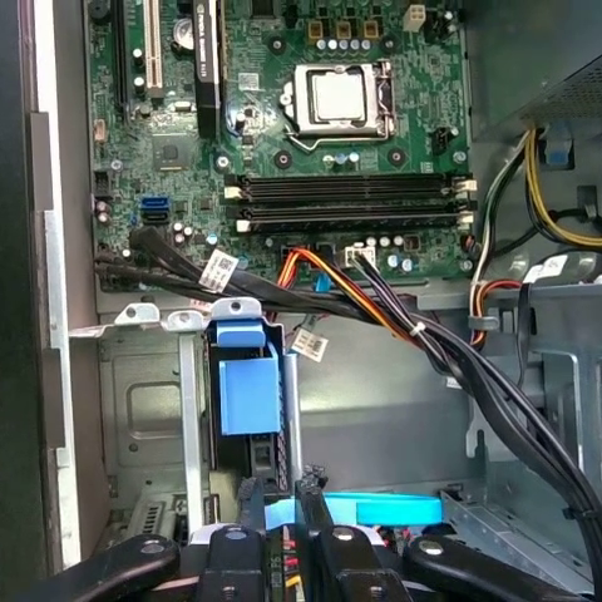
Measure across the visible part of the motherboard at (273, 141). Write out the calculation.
Actual span ≈ 24.5 cm
Edges: (92, 141), (467, 141)
Span in the image = 467 - 92 = 375 px
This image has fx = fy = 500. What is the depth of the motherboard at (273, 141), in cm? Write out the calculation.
Depth = focal length · actual span / span in the image = 500 · 24.5 / 375 = 32.7 cm
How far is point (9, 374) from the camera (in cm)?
15.1
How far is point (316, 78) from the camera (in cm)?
31.8
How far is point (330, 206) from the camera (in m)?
0.312
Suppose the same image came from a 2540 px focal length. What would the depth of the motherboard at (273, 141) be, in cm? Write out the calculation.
Depth = focal length · actual span / span in the image = 2540 · 24.5 / 375 = 165.9 cm
